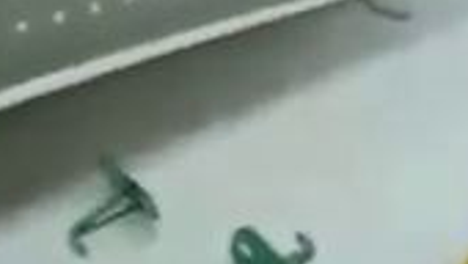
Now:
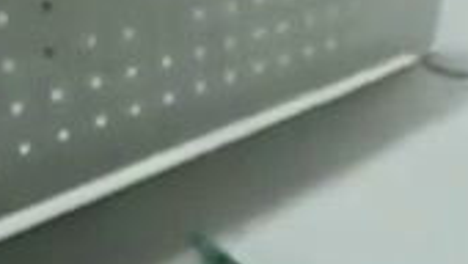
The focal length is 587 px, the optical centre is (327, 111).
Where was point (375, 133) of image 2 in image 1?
[302, 66]
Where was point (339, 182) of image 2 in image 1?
[260, 115]
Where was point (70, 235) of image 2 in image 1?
out of view
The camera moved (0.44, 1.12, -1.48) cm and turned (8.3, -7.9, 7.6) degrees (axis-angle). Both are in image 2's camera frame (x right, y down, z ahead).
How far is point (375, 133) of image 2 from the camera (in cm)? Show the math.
Match in image 1: (302, 66)
Lens distortion: small
With the camera's turn undone = (302, 66) rotated by (-8.3, 7.9, -7.6) degrees = (383, 149)
Shift in y = 149 − 133 = 16 px
Pixels from centre = 149 − 111 = 38 px
Depth = (focal length × move down − pixels from centre × move ahead) / shift = (587 × 1.12 − 38 × (-1.48)) / 16 = (657.44 − (-56.24)) / 16 = 713.68 / 16 = 44.6 cm
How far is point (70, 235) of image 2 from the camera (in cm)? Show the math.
Match in image 1: out of view, so can't triangulate
Estimated depth ≈ 31.1 cm
